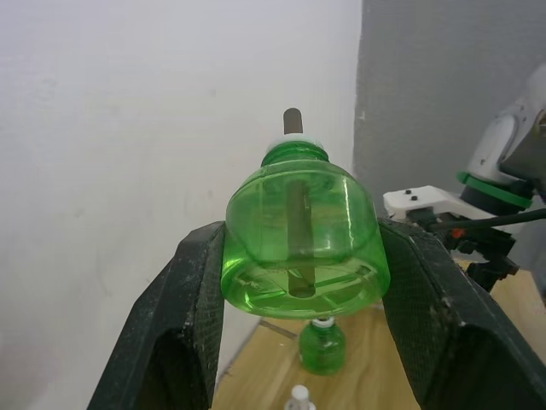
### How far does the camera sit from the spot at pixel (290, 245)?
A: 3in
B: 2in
A

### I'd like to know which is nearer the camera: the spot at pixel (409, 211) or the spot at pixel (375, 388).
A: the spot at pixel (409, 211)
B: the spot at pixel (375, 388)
A

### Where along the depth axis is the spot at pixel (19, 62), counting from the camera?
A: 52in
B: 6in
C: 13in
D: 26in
B

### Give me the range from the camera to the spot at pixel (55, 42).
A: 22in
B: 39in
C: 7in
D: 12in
C

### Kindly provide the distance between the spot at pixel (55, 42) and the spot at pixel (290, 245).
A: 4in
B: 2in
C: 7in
C

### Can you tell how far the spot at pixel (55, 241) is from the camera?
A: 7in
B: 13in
A

